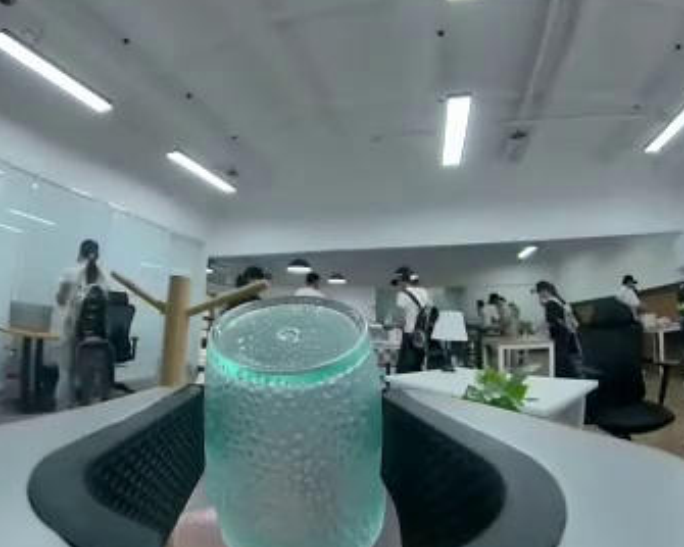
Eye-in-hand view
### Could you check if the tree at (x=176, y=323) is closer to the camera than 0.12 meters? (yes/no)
no

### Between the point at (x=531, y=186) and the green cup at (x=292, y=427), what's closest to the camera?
That would be the green cup at (x=292, y=427).

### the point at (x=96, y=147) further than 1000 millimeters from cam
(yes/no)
yes

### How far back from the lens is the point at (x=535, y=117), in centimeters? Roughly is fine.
Somewhere near 329 centimeters.

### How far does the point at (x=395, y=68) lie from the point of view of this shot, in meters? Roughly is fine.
Roughly 2.91 meters.

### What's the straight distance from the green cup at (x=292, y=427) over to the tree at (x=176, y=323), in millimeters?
It's about 193 millimeters.

